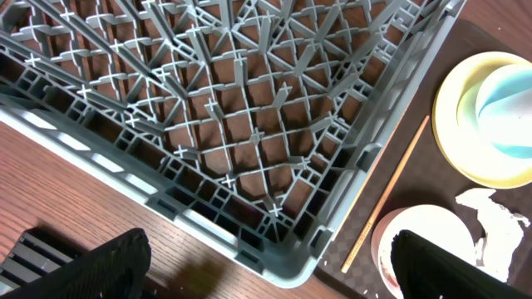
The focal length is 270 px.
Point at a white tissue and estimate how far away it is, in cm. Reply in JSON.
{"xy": [495, 246], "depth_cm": 35.3}
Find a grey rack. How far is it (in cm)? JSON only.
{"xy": [119, 90], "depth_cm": 33.3}
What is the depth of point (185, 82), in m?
0.345
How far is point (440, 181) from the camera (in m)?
0.362
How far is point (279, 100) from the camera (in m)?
0.335
